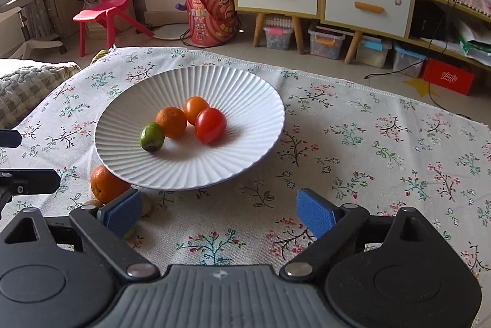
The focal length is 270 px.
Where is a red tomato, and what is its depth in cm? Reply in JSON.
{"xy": [210, 122], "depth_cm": 28.2}
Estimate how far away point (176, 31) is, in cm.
147.2
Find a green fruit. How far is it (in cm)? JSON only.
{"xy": [152, 137], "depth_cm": 26.9}
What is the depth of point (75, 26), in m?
1.745
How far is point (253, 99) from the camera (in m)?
0.313
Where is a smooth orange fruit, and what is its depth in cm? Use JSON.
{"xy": [172, 119], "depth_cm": 29.5}
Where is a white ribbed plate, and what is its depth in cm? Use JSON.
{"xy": [186, 164], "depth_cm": 26.0}
